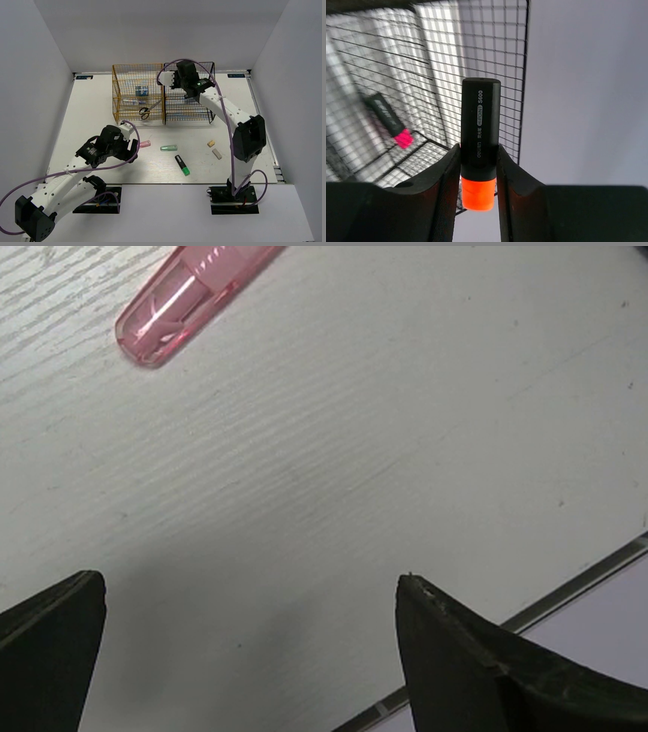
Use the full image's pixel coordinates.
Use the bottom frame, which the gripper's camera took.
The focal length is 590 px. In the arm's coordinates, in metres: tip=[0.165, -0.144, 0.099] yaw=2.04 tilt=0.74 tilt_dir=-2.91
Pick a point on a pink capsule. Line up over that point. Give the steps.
Pink capsule: at (207, 265)
Where the gripper would land: (209, 525)
Gap right in the picture ≈ -0.001 m
Gap up in the picture ≈ 0.096 m
Picture right, in the arm's axes = (cos(yaw), sin(yaw)) = (cos(2.04), sin(2.04)) = (-0.452, 0.892)
Picture up, in the arm's axes = (-sin(yaw), cos(yaw)) = (-0.892, -0.452)
Move = gap right · picture right + gap up · picture up = -0.001 · (-0.452, 0.892) + 0.096 · (-0.892, -0.452) = (-0.085, -0.044) m
Target = tip + move = (0.165, -0.144) + (-0.085, -0.044) = (0.080, -0.188) m
Distance to move = √((-0.085)² + (-0.044)²) = 0.096 m
Lined up before moving (within 0.02 m)? 0.096 ≥ 0.02, so no
